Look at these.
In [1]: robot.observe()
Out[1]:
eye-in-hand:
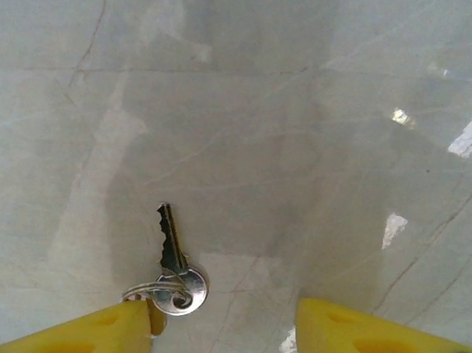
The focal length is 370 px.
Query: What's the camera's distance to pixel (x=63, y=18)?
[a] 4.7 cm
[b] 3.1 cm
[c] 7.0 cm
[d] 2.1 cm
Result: c
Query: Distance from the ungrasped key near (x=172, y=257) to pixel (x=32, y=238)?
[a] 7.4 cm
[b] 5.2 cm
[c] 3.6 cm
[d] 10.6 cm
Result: c
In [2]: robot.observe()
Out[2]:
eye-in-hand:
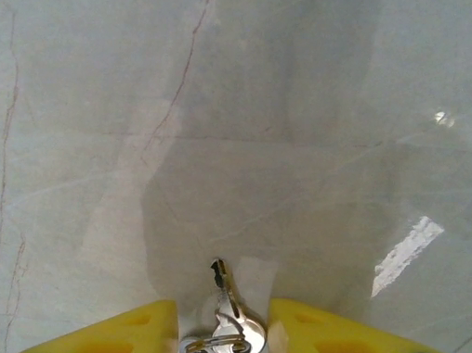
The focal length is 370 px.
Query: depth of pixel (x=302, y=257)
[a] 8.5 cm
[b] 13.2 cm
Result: a
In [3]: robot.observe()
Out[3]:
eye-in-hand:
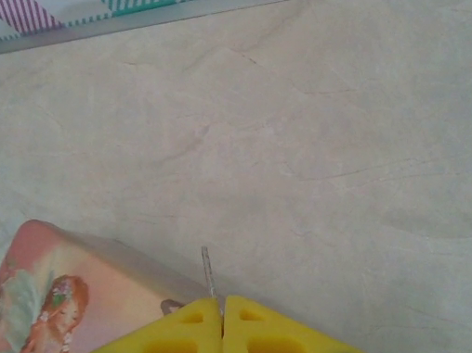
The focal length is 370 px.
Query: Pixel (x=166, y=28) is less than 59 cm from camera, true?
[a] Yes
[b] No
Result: a
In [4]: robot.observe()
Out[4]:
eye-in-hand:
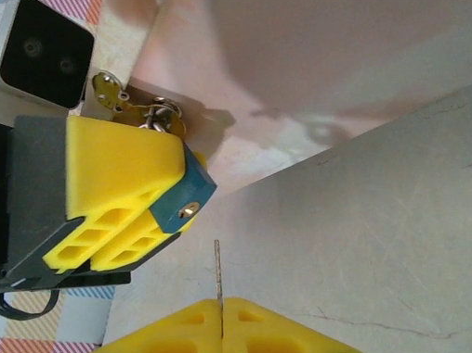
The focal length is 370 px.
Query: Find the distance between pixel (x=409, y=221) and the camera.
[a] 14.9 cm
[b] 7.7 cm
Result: a
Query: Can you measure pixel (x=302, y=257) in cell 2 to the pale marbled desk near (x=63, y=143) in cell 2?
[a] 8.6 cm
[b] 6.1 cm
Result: b
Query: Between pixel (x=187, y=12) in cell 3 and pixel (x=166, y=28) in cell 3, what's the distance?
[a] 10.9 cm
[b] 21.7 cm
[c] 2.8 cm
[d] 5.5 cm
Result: c
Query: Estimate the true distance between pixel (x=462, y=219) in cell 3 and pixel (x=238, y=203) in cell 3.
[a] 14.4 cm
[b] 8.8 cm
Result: a
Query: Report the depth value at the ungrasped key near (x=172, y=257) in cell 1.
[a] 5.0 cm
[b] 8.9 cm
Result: b
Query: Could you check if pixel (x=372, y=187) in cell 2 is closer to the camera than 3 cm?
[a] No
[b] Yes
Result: a
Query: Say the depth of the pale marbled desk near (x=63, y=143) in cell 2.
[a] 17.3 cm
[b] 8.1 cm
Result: b
